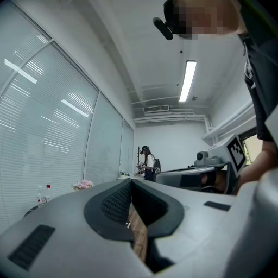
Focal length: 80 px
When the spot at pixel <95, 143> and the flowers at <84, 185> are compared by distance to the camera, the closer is the flowers at <84, 185>.
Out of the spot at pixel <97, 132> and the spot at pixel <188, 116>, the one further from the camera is the spot at pixel <188, 116>.
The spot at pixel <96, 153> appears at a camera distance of one hundred twenty-three centimetres.
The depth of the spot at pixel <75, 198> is six centimetres.
